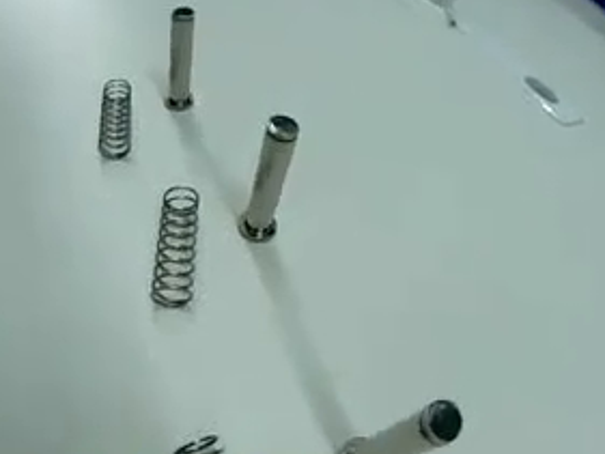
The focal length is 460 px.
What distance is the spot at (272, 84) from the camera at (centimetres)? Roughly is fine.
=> 27 centimetres
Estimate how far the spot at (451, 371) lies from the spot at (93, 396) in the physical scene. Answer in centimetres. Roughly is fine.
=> 14 centimetres
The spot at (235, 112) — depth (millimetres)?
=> 244 millimetres
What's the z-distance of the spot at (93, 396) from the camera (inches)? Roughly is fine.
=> 5 inches
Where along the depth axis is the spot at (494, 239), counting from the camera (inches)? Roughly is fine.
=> 9 inches
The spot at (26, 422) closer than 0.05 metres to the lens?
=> no
